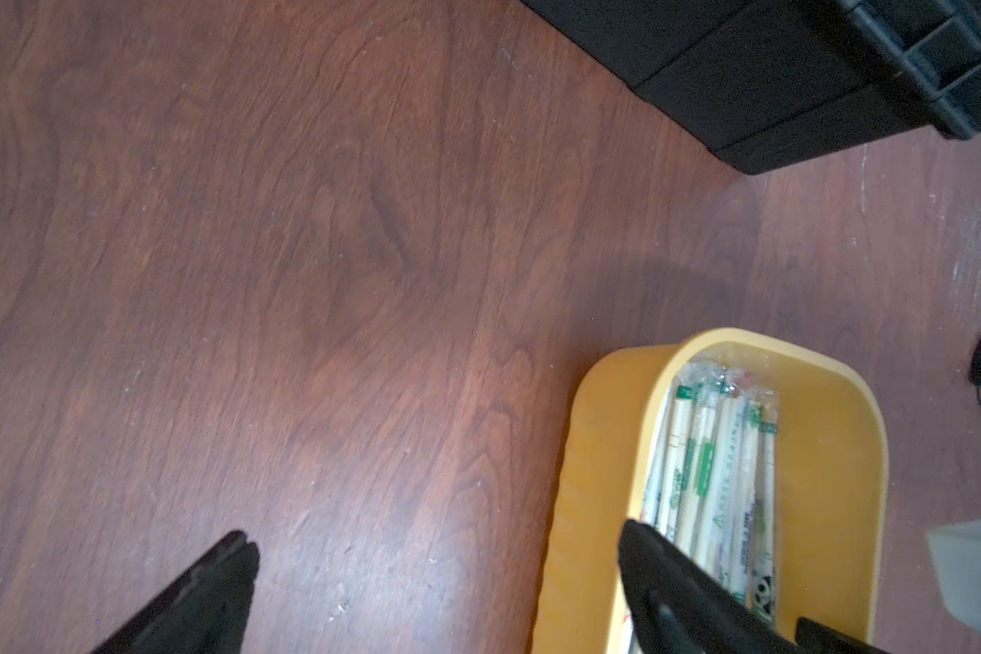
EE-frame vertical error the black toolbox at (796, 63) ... Up by 10.5 centimeters.
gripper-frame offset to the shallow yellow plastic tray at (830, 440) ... Right by 21.5 centimeters / down by 6.6 centimeters / forward by 9.9 centimeters.
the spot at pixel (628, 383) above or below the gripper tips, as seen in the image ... Above.
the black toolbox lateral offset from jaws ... Right by 16.2 centimeters.
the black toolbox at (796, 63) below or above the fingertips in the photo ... Above.
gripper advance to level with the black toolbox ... 14.4 centimeters.
